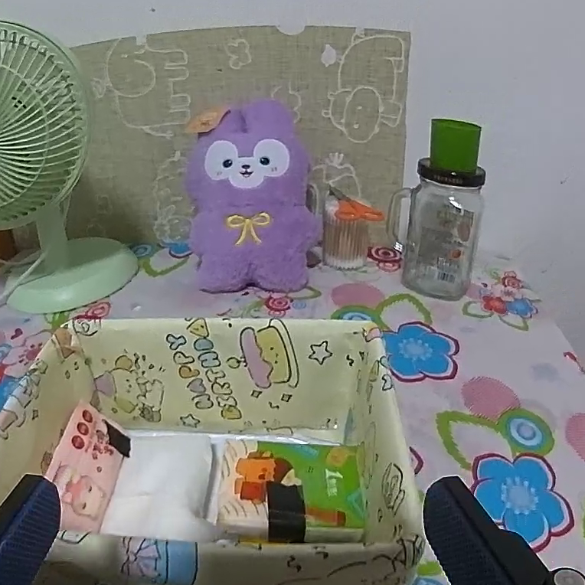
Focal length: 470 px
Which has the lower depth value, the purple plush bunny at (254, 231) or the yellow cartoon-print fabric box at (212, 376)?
The yellow cartoon-print fabric box.
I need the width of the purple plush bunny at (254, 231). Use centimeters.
It measures about 12.3 cm.
